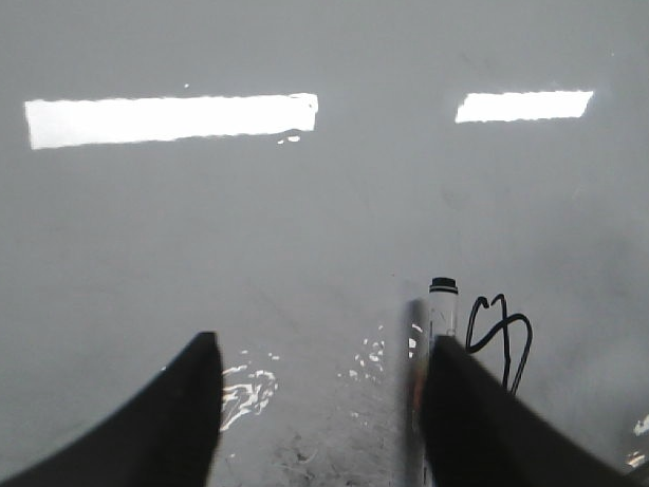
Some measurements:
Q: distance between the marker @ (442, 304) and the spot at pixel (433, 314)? 0.8 cm
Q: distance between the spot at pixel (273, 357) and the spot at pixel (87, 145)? 13.1 cm
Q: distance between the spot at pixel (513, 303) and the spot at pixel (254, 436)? 19.5 cm
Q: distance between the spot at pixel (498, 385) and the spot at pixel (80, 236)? 19.2 cm
